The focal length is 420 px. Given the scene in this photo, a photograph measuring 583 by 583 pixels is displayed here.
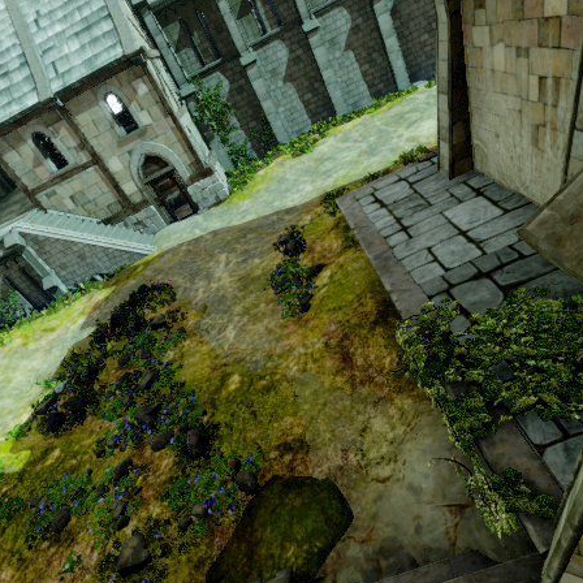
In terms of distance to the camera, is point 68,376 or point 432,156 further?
point 68,376

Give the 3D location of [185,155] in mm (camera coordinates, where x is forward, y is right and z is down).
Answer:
(20606, -5216, -6722)

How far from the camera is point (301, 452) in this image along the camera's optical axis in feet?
24.7

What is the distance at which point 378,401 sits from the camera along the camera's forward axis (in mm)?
7509

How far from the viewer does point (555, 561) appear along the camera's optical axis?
290cm

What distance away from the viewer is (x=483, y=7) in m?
7.90

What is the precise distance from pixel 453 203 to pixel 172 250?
43.9ft

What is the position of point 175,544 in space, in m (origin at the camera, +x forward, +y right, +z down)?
(7.13, -1.96, 4.29)

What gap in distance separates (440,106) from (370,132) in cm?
1011

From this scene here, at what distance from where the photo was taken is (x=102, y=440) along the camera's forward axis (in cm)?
1011

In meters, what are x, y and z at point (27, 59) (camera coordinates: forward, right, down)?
(18.73, -11.76, -10.39)

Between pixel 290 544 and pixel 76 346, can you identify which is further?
pixel 76 346

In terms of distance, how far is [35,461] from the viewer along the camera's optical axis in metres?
10.6

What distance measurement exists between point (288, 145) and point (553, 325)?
1998cm

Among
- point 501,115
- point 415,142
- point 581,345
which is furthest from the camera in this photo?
point 415,142

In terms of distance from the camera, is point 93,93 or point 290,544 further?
point 93,93

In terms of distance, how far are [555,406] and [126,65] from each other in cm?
2025

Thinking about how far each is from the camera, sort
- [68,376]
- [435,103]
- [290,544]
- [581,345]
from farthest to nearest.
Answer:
1. [435,103]
2. [68,376]
3. [290,544]
4. [581,345]

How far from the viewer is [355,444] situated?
282 inches

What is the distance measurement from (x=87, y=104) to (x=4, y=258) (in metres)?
8.16

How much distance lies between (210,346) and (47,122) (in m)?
15.0

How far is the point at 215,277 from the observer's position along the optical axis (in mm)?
14950

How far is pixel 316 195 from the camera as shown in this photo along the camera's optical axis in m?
17.1
